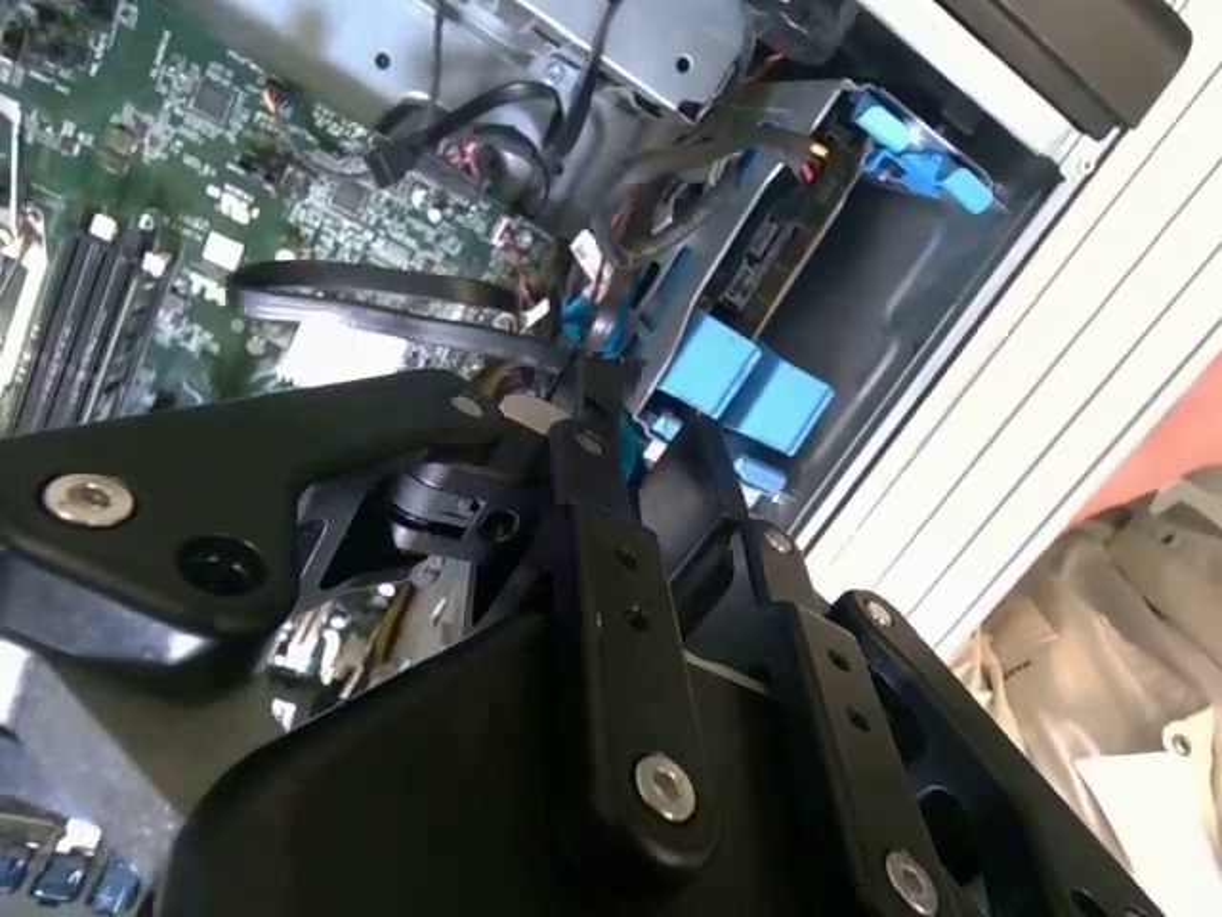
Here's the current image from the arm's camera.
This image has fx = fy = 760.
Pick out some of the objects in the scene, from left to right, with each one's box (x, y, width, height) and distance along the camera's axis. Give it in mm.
green motherboard: [0, 0, 554, 432]; 295 mm
black memory slot: [13, 216, 98, 218]; 299 mm
black memory slot: [44, 229, 101, 199]; 313 mm
black memory slot: [84, 269, 90, 153]; 318 mm
black cable: [227, 262, 342, 111]; 177 mm
black cable: [365, 82, 198, 105]; 289 mm
black cable: [544, 0, 78, 160]; 259 mm
blue plastic latch: [659, 311, 103, 107]; 228 mm
blue plastic latch: [722, 348, 112, 109]; 238 mm
blue plastic latch: [733, 451, 54, 44]; 242 mm
blue plastic latch: [852, 92, 59, 61]; 201 mm
black plastic part: [939, 0, 252, 139]; 194 mm
blue plastic latch: [943, 168, 52, 48]; 214 mm

